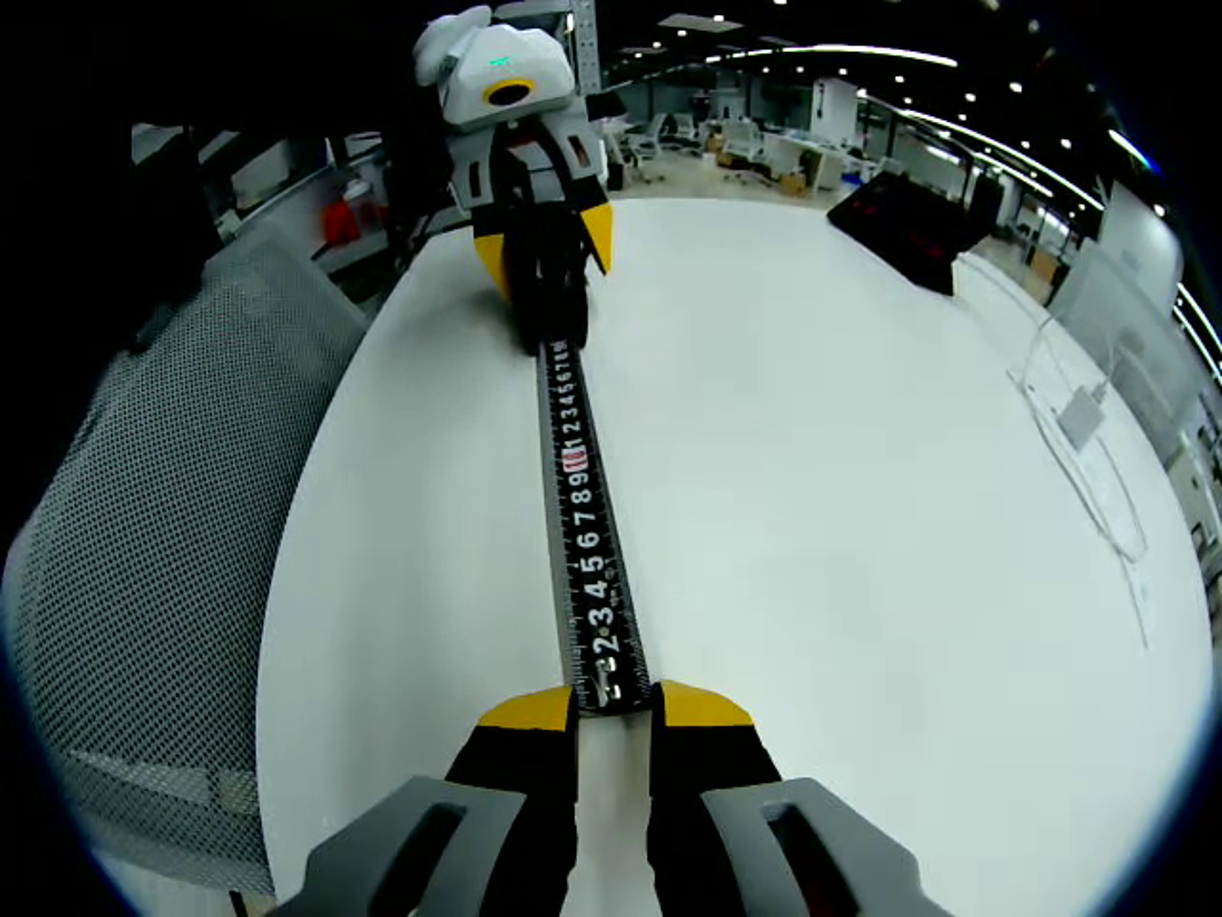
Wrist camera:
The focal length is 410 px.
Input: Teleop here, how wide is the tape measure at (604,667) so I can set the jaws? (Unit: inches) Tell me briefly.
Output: The real width of the tape measure at (604,667) is roughly 1.0 inches.
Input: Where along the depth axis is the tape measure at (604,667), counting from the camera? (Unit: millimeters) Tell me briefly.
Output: The distance from the camera to the tape measure at (604,667) is 118 millimeters.
